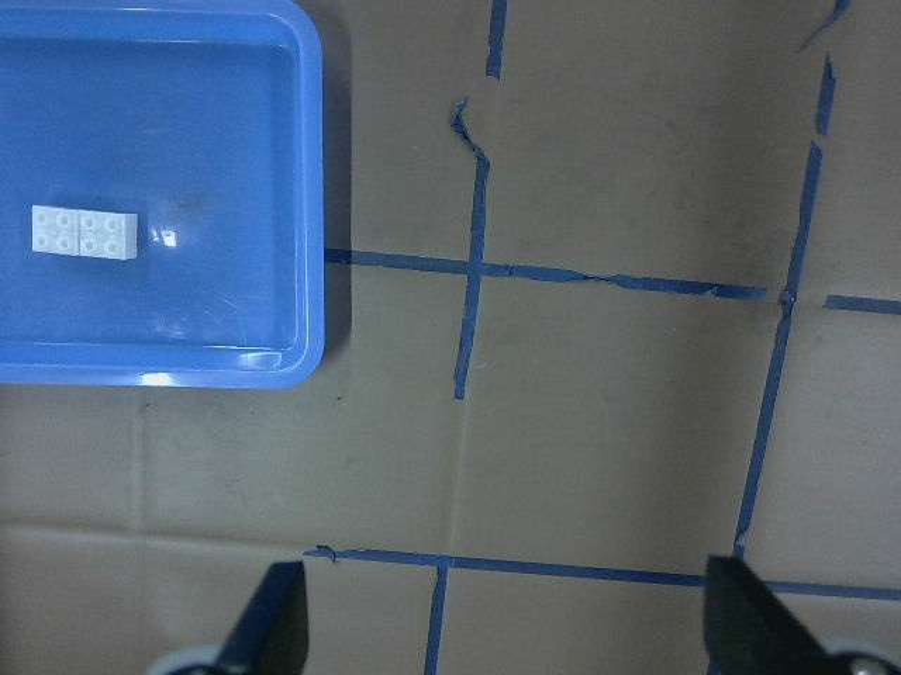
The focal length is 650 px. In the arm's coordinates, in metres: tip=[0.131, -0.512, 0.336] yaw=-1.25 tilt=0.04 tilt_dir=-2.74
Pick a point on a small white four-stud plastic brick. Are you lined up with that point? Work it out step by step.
Small white four-stud plastic brick: at (61, 231)
Where the gripper would land: (469, 353)
Gap right in the picture ≈ -0.286 m
Gap up in the picture ≈ 0.095 m
Picture right, in the arm's axes = (cos(yaw), sin(yaw)) = (cos(-1.25), sin(-1.25)) = (0.315, -0.949)
Picture up, in the arm's axes = (-sin(yaw), cos(yaw)) = (0.949, 0.315)
Move = gap right × picture right + gap up × picture up = -0.286 × (0.315, -0.949) + 0.095 × (0.949, 0.315) = (0.000, 0.301) m
Target = tip + move = (0.131, -0.512) + (0.000, 0.301) = (0.131, -0.211) m
Length of the move = √(0.000² + 0.301²) = 0.301 m
Lined up (within 0.02 m)? 0.301 ≥ 0.02, so no
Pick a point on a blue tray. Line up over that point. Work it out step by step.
Blue tray: at (166, 111)
Where the gripper would land: (469, 353)
Gap right in the picture ≈ -0.212 m
Gap up in the picture ≈ 0.178 m
Picture right, in the arm's axes = (cos(yaw), sin(yaw)) = (cos(-1.25), sin(-1.25)) = (0.315, -0.949)
Picture up, in the arm's axes = (-sin(yaw), cos(yaw)) = (0.949, 0.315)
Move = gap right × picture right + gap up × picture up = -0.212 × (0.315, -0.949) + 0.178 × (0.949, 0.315) = (0.102, 0.257) m
Target = tip + move = (0.131, -0.512) + (0.102, 0.257) = (0.233, -0.255) m
Length of the move = √(0.102² + 0.257²) = 0.277 m
Already lined up (within 0.02 m)? 0.277 ≥ 0.02, so no
